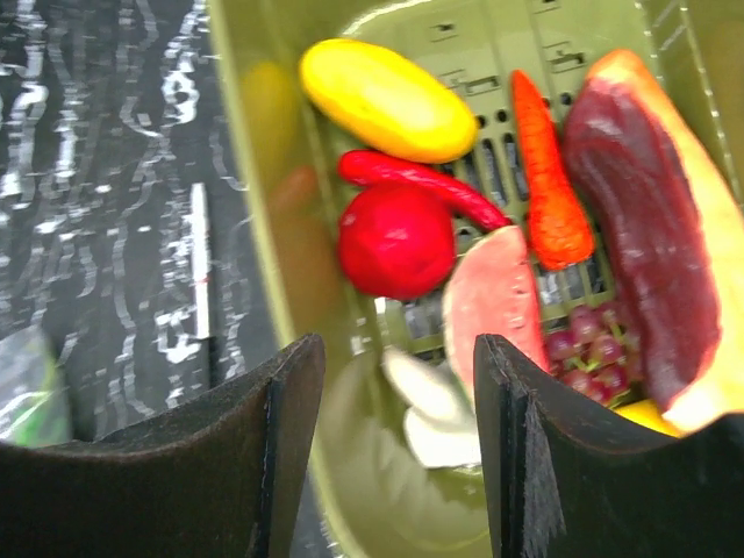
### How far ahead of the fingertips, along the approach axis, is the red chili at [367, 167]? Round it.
19 centimeters

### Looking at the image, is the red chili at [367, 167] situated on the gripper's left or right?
Left

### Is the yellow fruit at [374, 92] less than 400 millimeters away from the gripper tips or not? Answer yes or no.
Yes

